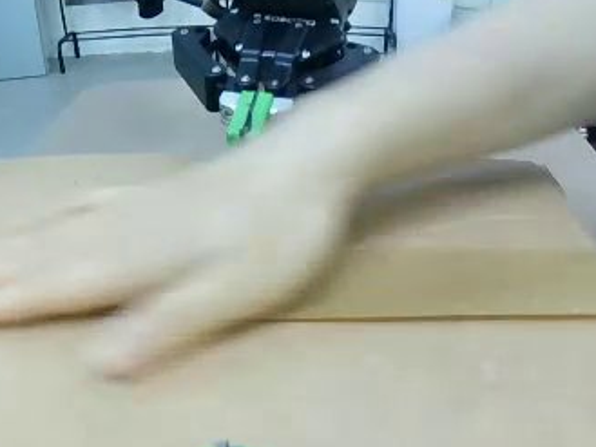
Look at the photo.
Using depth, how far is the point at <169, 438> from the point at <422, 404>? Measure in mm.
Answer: The point at <169, 438> and the point at <422, 404> are 79 millimeters apart.
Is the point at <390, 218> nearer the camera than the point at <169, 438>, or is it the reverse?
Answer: The nearer to the camera, of the point at <390, 218> and the point at <169, 438>, is the point at <169, 438>.
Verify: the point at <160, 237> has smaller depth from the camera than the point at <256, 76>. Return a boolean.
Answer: true
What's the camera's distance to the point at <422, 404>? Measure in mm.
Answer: In this image, the depth of the point at <422, 404> is roughly 196 millimeters.
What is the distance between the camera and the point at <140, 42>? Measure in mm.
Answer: The estimated depth of the point at <140, 42> from the camera is 3937 millimeters.
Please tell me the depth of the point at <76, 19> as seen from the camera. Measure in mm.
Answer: Seen from the camera, the point at <76, 19> lies at a depth of 3837 millimeters.
